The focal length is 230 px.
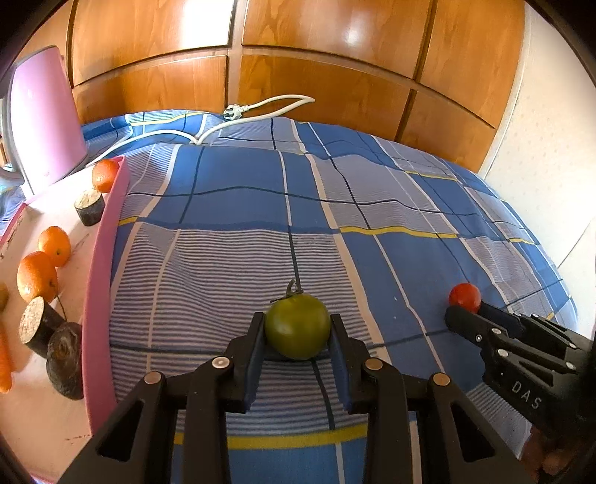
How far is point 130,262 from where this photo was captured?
13.6 cm

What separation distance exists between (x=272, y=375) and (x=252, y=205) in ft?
0.487

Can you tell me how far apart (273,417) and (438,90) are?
0.640 m

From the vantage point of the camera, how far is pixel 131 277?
129 mm

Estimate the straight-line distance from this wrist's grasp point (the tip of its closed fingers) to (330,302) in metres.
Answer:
0.028

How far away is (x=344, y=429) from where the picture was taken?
0.089 m

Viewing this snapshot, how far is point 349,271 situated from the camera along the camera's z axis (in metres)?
0.166

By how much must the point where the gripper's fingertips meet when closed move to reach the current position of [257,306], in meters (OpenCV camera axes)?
(-0.023, -0.006, 0.004)

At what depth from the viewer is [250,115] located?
0.371 meters

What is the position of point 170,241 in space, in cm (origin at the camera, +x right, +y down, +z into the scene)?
(-9.8, -1.4, 15.9)

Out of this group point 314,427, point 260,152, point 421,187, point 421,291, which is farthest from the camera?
point 421,187

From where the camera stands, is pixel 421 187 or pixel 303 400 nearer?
pixel 303 400

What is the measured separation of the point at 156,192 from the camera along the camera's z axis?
7.75 inches

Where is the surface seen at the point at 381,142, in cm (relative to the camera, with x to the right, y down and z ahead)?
(17.2, -23.5, 39.2)

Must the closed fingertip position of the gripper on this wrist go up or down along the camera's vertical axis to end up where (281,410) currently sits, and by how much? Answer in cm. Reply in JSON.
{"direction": "down", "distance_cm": 3.9}

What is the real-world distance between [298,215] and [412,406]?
0.175 meters

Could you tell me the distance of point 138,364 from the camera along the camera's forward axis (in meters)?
0.093

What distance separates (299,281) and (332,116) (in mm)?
404

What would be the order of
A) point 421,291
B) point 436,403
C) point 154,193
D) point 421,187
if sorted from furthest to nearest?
point 421,187 → point 154,193 → point 421,291 → point 436,403

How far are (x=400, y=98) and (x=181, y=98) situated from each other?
0.456 meters

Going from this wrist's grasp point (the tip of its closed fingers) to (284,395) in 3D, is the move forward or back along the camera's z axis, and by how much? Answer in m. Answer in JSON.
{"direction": "back", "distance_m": 0.031}

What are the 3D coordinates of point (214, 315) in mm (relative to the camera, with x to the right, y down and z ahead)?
(-48, 33, 125)

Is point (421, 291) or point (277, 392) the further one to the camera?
point (421, 291)

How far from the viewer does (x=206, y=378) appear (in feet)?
0.221

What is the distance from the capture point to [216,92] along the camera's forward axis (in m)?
0.328

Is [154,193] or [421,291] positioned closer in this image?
[421,291]

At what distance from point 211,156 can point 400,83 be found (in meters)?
0.430
